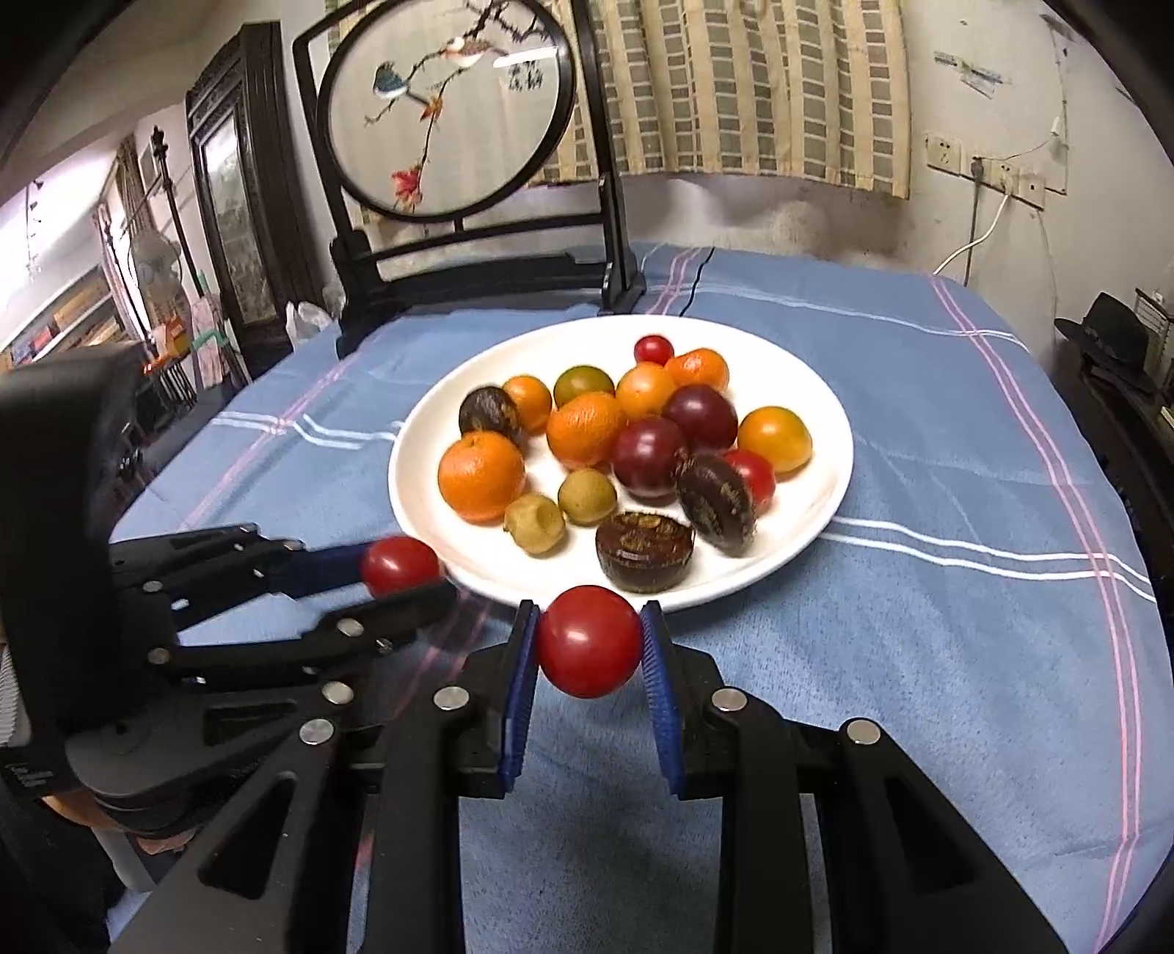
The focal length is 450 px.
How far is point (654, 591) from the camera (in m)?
0.18
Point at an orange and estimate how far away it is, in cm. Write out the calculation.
Position in the image: (483, 468)
Opposite edges: (451, 508), (511, 442)
Span in the image = √((511 - 451)² + (508 - 442)²) = 89 px
True span ≈ 4.4 cm
Depth = focal length × true span / span in the image = 450 × 4.4 / 89 = 22.2 cm
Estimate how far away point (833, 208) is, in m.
0.75
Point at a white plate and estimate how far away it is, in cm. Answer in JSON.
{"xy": [483, 558], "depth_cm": 20.9}
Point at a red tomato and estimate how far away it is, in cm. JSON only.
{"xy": [588, 634], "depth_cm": 10.6}
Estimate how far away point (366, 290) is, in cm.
48.9
